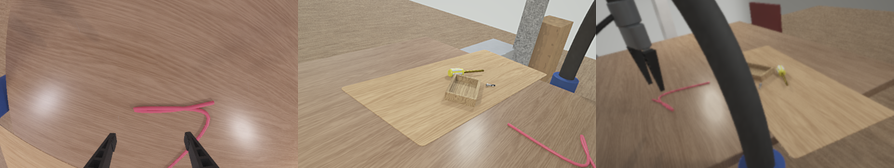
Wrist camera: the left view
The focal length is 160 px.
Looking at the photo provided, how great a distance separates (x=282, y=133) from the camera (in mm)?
282

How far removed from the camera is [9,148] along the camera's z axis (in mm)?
295

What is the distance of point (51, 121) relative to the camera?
0.835 feet

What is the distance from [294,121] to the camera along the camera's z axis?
0.886ft

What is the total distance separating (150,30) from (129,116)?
0.14 meters

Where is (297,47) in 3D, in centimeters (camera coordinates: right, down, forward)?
(29.4, -7.4, 20.3)

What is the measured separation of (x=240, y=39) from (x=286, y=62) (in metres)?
0.13

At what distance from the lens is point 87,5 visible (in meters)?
0.18

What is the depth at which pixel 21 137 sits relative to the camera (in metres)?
0.28

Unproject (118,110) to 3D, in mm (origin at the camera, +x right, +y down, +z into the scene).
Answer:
(-49, 41, 244)

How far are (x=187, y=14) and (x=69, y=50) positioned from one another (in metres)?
0.18

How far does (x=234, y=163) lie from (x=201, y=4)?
354mm

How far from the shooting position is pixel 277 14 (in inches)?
7.23

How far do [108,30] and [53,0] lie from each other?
0.10 meters

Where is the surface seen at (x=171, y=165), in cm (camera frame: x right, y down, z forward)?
(4.8, 16.7, 28.8)

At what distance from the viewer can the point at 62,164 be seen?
11.79 inches

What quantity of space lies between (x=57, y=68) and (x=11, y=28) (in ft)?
0.42

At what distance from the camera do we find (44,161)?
0.30m
